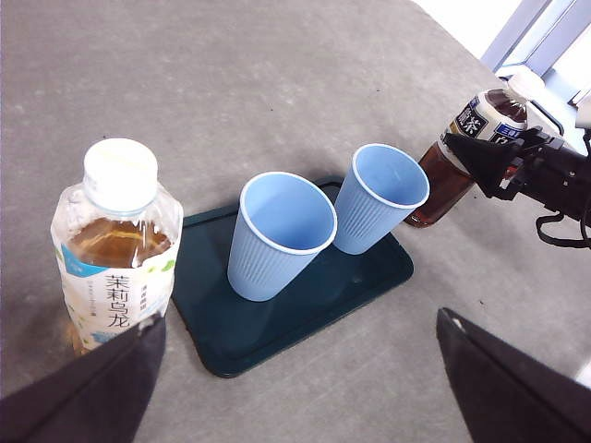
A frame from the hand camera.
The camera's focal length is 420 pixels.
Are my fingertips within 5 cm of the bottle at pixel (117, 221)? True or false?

false

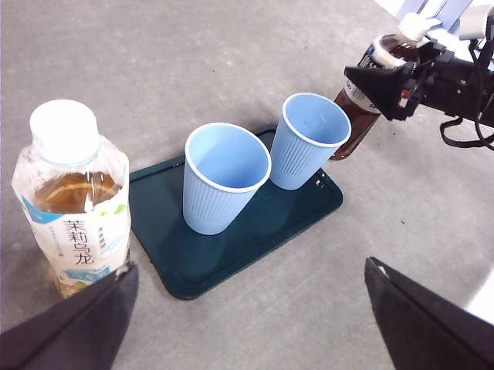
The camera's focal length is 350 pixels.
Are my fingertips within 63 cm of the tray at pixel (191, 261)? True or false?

true

